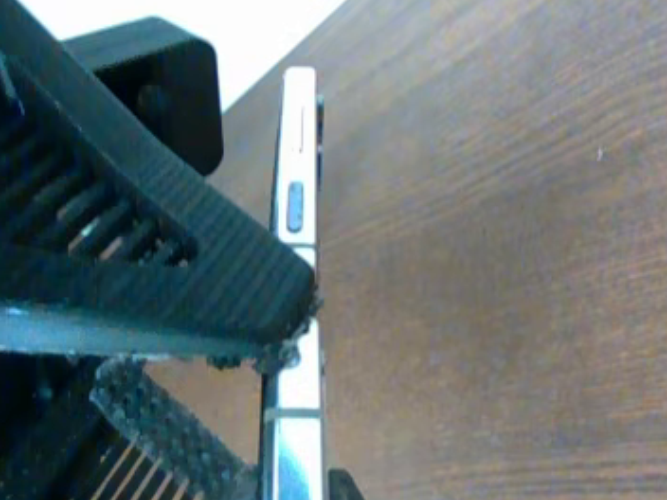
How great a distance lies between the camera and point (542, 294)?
0.901ft

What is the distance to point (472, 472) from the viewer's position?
0.271 m

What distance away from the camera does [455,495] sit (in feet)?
0.899

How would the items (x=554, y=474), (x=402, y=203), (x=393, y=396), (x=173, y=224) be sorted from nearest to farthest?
(x=173, y=224)
(x=554, y=474)
(x=393, y=396)
(x=402, y=203)

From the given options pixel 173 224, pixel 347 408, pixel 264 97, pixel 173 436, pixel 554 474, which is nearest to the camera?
pixel 173 224

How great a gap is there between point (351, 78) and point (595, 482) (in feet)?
1.110

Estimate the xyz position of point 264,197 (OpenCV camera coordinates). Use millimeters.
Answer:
(-59, -44, 520)

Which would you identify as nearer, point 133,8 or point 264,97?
point 133,8

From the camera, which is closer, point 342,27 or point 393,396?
point 393,396

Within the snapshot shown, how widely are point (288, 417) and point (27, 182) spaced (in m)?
0.047

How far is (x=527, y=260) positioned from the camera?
28.8cm

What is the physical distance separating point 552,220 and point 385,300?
10.8 cm

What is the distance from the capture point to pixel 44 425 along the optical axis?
145mm

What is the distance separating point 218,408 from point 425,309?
21.3cm

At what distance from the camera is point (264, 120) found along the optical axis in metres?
0.574

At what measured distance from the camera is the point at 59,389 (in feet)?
0.501

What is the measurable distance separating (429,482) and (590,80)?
0.665 ft

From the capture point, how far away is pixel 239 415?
0.435 metres

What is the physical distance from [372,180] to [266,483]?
13.51 inches

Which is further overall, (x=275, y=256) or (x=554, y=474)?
(x=554, y=474)

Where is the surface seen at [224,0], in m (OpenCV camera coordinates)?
(-0.094, -0.213, 0.530)

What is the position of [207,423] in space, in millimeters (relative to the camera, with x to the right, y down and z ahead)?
(-99, 135, 471)

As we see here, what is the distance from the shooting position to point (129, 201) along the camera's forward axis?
0.265 feet
